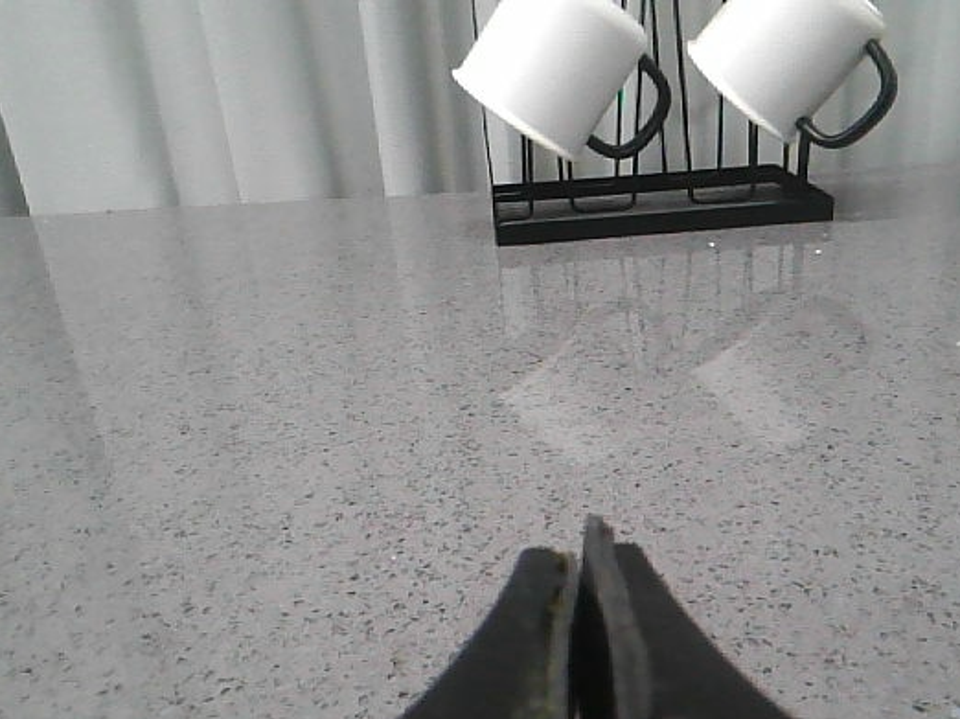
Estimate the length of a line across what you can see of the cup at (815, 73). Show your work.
Physical span ≈ 11.2 cm
Endpoints: (703, 73), (894, 73)
Span in pixels = 894 - 703 = 191 px
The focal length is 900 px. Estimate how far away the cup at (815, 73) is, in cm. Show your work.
Distance = focal length × physical span / span in pixels = 900 × 11.2 / 191 = 52.8 cm
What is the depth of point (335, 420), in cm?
36.5
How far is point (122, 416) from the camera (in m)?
0.380
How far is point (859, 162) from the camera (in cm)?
78.0
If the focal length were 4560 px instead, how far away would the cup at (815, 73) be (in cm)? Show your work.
Distance = focal length × physical span / span in pixels = 4560 × 11.2 / 191 = 267.4 cm
